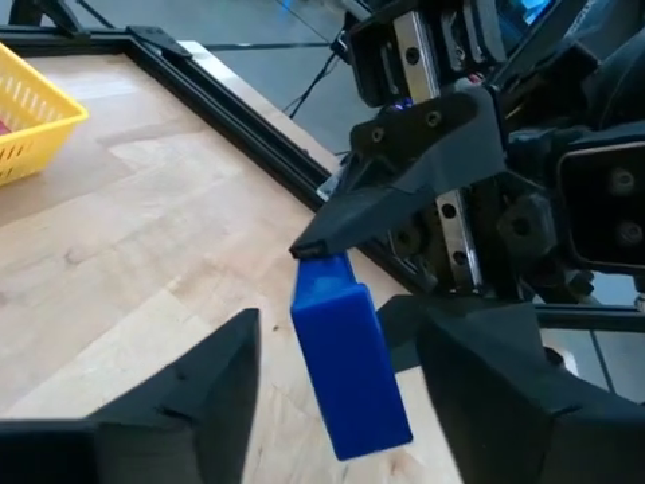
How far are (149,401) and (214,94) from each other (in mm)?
523

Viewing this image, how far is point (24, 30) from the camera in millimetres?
382

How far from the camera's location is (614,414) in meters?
0.06

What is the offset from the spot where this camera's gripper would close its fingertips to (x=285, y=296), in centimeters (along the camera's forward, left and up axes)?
(25.4, 3.5, -2.5)

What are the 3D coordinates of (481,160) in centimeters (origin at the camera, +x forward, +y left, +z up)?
(14.6, -5.2, 2.7)

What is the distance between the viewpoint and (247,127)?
0.50m

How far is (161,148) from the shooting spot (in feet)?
1.33

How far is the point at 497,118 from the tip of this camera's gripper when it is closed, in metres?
0.09

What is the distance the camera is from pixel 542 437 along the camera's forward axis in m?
0.06

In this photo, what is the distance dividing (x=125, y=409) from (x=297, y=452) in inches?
9.35

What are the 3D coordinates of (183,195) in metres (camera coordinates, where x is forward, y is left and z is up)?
(0.376, 0.123, 0.041)

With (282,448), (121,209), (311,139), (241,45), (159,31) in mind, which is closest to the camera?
(282,448)

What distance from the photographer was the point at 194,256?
13.15 inches

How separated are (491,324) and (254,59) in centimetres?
347.1

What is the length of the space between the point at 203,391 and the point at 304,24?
5533mm

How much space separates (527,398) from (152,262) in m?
0.28

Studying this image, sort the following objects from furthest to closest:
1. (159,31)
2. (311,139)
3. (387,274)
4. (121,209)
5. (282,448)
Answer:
(311,139) → (159,31) → (387,274) → (121,209) → (282,448)

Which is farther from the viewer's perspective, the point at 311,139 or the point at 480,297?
the point at 311,139

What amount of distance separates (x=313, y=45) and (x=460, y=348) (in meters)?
4.95

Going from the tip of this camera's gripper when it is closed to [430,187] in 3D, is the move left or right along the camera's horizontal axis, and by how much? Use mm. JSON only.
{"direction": "right", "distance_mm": 31}

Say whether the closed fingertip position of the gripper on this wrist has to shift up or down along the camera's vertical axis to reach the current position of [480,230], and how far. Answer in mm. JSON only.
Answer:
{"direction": "up", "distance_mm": 25}

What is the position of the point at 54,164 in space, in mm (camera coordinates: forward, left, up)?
(312, 200, 58)

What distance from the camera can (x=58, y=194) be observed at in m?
0.29

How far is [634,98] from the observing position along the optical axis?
19.0 cm

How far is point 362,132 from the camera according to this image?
0.567 ft

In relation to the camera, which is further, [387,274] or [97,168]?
[387,274]

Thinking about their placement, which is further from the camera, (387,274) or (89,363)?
(387,274)
